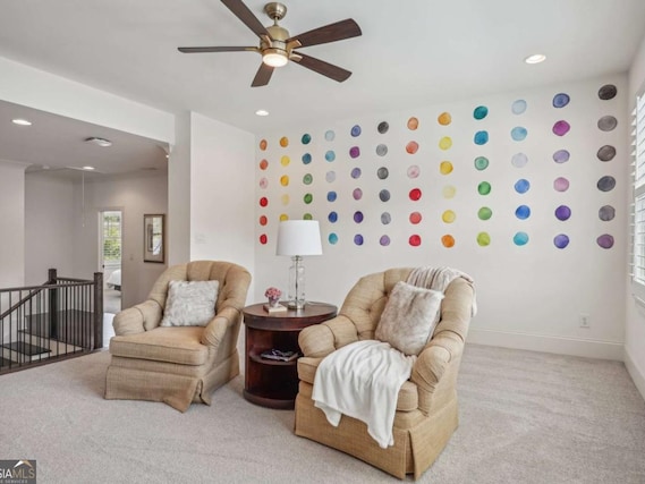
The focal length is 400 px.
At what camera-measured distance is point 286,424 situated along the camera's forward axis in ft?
7.97

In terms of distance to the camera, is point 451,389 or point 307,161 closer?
point 451,389

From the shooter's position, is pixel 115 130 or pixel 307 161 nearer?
pixel 115 130

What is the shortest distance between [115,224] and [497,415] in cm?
869

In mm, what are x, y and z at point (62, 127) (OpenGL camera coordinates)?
(-2847, 1256, -4416)

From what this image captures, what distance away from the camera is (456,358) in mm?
2135

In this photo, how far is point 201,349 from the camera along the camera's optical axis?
268cm

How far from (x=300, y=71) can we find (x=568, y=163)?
2.67 m

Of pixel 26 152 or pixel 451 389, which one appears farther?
pixel 26 152

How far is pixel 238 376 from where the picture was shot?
128 inches

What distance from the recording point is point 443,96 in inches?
165

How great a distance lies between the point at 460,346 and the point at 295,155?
383 centimetres

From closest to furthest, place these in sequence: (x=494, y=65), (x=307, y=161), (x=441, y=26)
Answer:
(x=441, y=26) → (x=494, y=65) → (x=307, y=161)

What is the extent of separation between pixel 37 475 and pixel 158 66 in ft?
10.0

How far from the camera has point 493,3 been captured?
8.33 ft

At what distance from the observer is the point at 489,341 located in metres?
4.19

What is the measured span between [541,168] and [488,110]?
0.81 metres

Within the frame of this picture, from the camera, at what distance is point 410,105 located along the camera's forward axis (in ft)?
14.7

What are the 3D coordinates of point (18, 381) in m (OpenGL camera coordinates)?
(-2.38, -1.09, -3.16)

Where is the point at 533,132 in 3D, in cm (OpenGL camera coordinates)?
(209, 109, -394)

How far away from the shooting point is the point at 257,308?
296cm

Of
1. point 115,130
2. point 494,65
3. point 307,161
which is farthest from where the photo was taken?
point 307,161

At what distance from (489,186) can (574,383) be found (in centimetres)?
200
